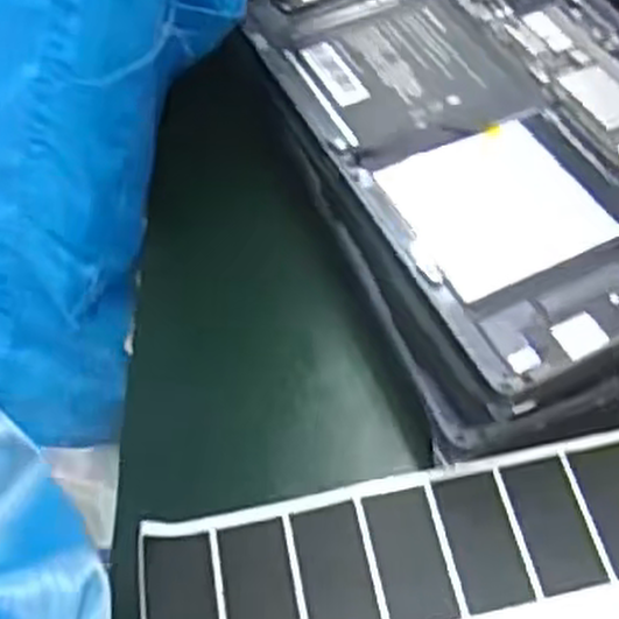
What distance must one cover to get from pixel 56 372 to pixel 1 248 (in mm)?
102

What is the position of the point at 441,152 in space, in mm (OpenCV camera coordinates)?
(56, -67, 389)

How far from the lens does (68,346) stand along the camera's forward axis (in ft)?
1.62

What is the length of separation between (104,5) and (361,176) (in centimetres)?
12.3

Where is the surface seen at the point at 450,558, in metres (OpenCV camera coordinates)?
(0.050, 0.088, 0.340)

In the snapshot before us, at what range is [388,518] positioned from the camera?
351 mm

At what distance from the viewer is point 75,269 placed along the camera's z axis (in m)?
0.43

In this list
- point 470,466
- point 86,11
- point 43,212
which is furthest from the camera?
point 43,212

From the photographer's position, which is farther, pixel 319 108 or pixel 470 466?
pixel 319 108

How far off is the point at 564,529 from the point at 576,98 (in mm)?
186

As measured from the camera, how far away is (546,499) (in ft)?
1.16

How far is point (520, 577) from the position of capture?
333 mm

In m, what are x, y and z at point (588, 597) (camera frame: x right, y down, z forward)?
(0.096, 0.098, 0.327)

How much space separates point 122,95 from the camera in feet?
1.17

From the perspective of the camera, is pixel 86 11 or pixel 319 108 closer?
pixel 86 11

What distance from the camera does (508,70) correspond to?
0.41 metres

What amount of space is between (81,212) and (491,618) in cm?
22.9

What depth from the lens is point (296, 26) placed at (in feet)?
1.45

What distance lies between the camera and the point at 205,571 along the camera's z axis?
1.119 ft

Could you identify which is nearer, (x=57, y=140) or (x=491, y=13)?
(x=57, y=140)

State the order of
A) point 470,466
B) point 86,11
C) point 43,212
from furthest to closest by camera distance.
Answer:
point 43,212 > point 470,466 > point 86,11
